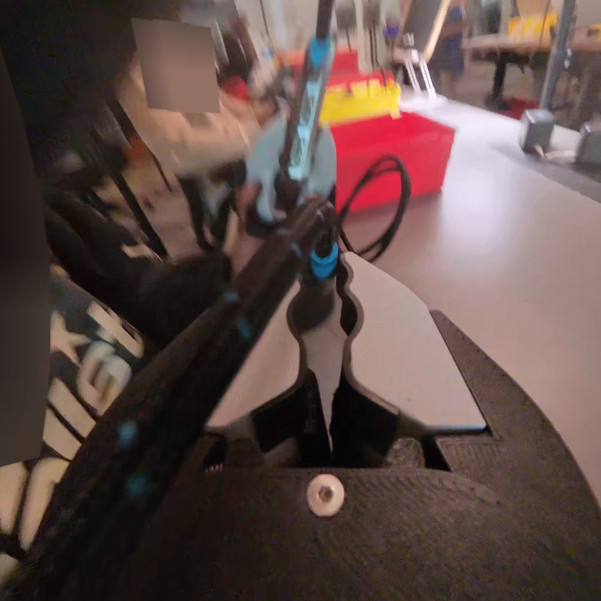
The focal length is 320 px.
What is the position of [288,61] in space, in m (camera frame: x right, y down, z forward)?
(-0.090, -2.049, 2.573)

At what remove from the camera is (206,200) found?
0.465 meters

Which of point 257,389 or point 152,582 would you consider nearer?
point 152,582

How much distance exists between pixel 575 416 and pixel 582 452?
27mm

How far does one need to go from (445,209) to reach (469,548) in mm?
524

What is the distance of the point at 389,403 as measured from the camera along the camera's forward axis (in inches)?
2.71

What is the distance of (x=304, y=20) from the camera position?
14.211 feet

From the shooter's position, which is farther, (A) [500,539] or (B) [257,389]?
(B) [257,389]

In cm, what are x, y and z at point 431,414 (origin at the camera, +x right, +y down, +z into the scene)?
(2.8, 2.3, 6.6)

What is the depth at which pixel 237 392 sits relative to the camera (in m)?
0.073

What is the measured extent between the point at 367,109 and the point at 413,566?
98.6 centimetres

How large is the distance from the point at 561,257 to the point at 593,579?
16.87 inches

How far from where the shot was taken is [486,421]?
0.064 metres

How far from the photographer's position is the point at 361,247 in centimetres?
45.3

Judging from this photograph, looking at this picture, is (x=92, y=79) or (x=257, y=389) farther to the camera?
(x=257, y=389)

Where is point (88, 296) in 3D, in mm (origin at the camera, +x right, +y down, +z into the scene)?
(-217, -7, 349)

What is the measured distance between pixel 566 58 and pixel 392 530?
1.013 m

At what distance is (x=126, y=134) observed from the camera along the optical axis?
1.869ft

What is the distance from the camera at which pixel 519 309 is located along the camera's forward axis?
31.6 centimetres

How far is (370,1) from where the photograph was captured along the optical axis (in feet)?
11.641
